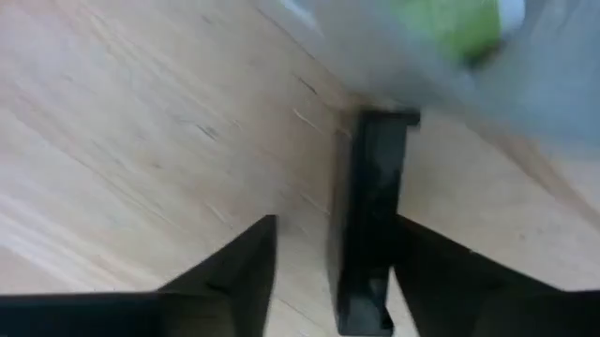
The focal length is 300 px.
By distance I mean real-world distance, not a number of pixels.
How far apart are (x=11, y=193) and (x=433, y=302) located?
0.486ft

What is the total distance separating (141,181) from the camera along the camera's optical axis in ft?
0.363

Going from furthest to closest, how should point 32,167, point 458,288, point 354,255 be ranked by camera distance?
point 32,167
point 354,255
point 458,288

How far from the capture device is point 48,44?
102 millimetres

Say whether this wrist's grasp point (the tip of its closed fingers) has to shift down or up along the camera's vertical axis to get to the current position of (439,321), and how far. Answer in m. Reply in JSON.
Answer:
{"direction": "down", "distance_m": 0.018}

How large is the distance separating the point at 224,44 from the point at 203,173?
0.149ft

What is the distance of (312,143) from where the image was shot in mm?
108

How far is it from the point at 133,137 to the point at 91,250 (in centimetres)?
4.8

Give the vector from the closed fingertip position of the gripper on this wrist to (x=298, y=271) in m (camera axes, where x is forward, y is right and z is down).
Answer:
(0.007, -0.012, 0.020)

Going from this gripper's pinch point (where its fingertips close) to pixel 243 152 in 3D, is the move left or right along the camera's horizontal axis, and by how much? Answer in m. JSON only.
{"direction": "left", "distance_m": 0.031}

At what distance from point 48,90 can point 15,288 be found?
0.080 metres

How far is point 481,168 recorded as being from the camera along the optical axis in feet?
0.356

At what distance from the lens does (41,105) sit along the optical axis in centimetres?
10.6

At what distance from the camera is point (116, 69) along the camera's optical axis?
10.4 cm

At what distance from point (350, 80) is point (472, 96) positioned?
42mm

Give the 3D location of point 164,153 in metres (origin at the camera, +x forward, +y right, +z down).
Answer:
(0.109, -0.050, -0.006)

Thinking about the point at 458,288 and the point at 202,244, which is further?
the point at 202,244

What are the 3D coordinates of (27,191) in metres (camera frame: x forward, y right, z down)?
(0.112, -0.102, 0.007)

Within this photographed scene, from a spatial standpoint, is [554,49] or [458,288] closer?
[458,288]

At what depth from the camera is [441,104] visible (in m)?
0.105

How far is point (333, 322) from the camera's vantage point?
12.1 cm

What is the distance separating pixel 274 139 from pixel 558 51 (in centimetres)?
9.9

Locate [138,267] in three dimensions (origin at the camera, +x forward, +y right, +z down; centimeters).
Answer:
(11.7, -6.4, 3.7)

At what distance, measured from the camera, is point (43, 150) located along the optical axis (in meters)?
0.109

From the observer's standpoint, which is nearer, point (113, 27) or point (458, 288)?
point (458, 288)

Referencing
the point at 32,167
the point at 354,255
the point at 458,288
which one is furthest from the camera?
the point at 32,167

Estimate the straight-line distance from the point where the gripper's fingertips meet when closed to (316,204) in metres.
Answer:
0.009
